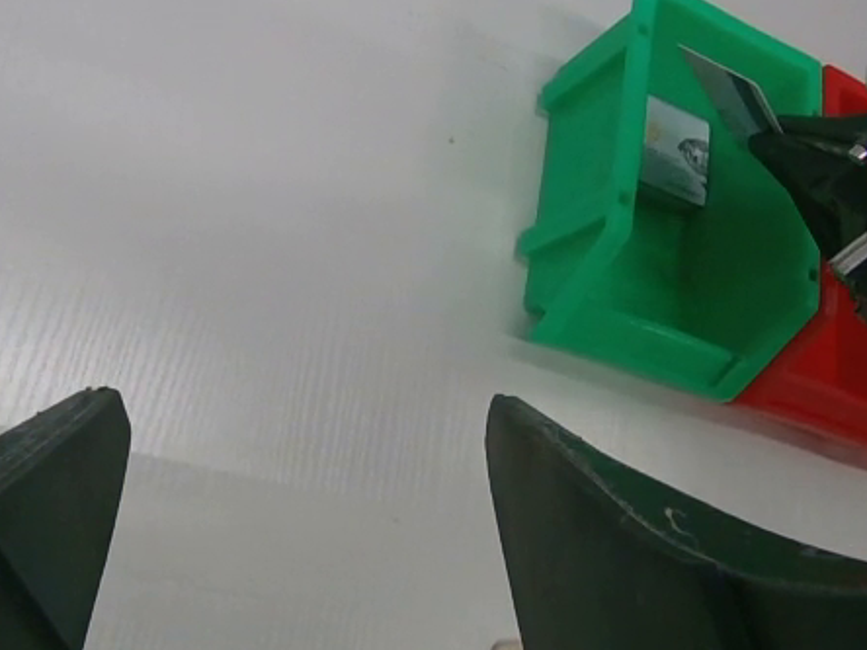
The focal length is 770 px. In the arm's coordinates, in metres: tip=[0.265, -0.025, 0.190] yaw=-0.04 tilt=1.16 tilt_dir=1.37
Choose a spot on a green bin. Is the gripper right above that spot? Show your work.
Green bin: pixel (690, 301)
Spot straight below the gripper: (165, 456)
Offset right in the picture ≈ 0.282 m
Offset up in the picture ≈ 0.092 m
Picture right, in the arm's axes = (cos(yaw), sin(yaw)) = (cos(-0.04), sin(-0.04)) = (0.999, -0.040)
Picture up, in the arm's axes = (-sin(yaw), cos(yaw)) = (0.040, 0.999)
Move = offset right · picture right + offset up · picture up = 0.282 · (0.999, -0.040) + 0.092 · (0.040, 0.999) = (0.285, 0.081) m
Target = tip + move = (0.265, -0.025) + (0.285, 0.081) = (0.550, 0.056) m
Distance to move = √(0.285² + 0.081²) = 0.296 m
Lined up (within 0.02 m)? 0.296 ≥ 0.02, so no
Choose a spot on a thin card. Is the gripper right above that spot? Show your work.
Thin card: pixel (744, 112)
Spot straight below the gripper: (165, 456)
Offset right in the picture ≈ 0.225 m
Offset up in the picture ≈ 0.148 m
Picture right, in the arm's axes = (cos(yaw), sin(yaw)) = (cos(-0.04), sin(-0.04)) = (0.999, -0.040)
Picture up, in the arm's axes = (-sin(yaw), cos(yaw)) = (0.040, 0.999)
Move = offset right · picture right + offset up · picture up = 0.225 · (0.999, -0.040) + 0.148 · (0.040, 0.999) = (0.231, 0.139) m
Target = tip + move = (0.265, -0.025) + (0.231, 0.139) = (0.496, 0.114) m
Distance to move = √(0.231² + 0.139²) = 0.270 m
Lined up (within 0.02 m)? 0.270 ≥ 0.02, so no
